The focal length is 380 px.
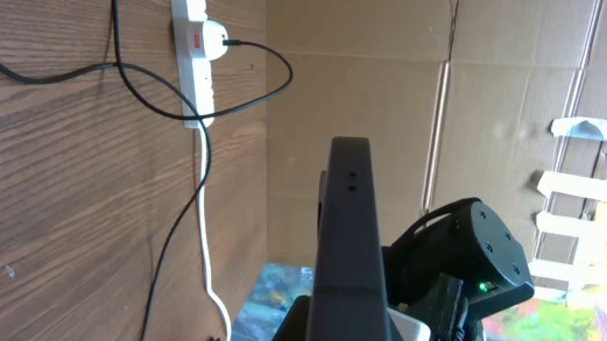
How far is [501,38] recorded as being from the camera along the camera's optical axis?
84.6 cm

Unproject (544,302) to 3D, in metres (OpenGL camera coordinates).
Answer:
(0.666, -0.364, -0.991)

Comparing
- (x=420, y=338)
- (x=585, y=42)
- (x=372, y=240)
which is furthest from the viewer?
(x=585, y=42)

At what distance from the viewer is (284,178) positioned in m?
1.034

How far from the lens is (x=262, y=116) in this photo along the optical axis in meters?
0.962

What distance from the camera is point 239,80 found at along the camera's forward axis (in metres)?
0.779

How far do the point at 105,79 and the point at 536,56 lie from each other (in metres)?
0.875

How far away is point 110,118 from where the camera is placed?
1.352 feet

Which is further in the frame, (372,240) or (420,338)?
(420,338)

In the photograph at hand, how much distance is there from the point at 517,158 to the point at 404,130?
0.288m

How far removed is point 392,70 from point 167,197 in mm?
618

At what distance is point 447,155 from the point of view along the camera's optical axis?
93.9 centimetres

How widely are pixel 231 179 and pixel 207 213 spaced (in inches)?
4.80

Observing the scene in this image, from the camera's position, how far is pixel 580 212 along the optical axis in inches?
35.90

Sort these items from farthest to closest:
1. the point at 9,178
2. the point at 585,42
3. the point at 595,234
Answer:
the point at 595,234
the point at 585,42
the point at 9,178

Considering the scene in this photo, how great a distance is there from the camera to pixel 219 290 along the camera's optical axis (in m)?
0.753

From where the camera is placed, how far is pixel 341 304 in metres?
0.069

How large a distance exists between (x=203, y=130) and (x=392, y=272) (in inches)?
17.05

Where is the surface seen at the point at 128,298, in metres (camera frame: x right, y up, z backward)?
(-0.211, -0.155, -0.464)

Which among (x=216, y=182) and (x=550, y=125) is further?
(x=550, y=125)

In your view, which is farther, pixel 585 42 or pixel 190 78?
pixel 585 42

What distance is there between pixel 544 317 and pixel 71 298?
3.718ft

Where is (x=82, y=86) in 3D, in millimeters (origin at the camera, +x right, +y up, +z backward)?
(-209, 79, -372)
